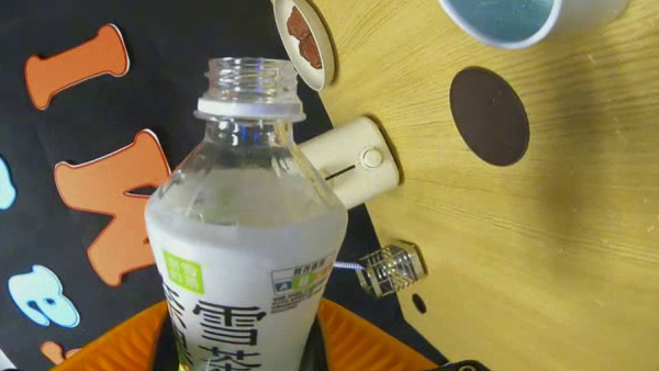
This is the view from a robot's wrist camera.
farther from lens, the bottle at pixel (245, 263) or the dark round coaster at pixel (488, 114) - the dark round coaster
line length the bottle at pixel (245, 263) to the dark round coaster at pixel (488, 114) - 32.8cm
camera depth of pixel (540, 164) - 30.3cm
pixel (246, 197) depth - 9.0cm
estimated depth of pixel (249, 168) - 9.4cm
